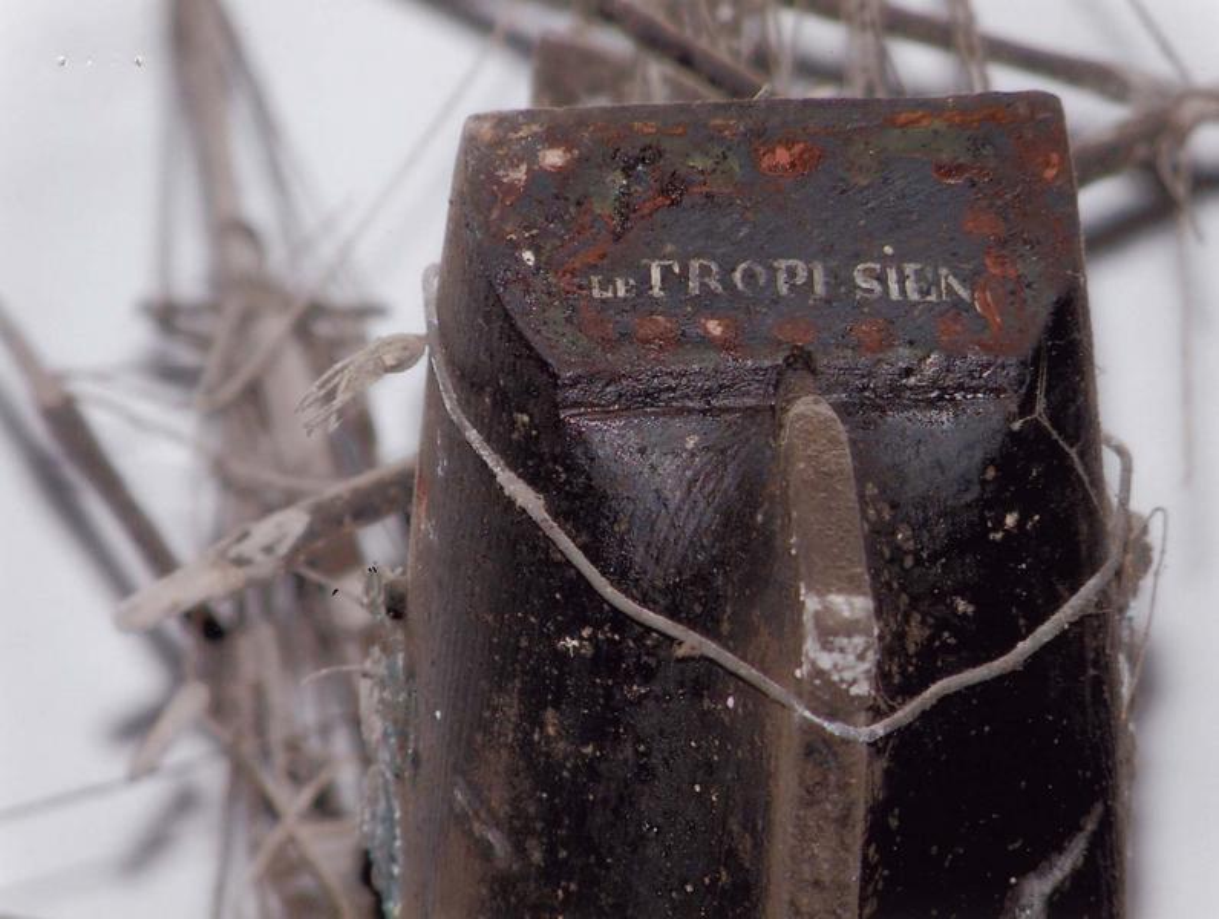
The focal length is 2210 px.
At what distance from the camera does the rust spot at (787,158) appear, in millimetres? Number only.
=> 270
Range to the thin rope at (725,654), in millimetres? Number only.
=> 258
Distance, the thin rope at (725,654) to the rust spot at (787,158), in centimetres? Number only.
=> 6.1
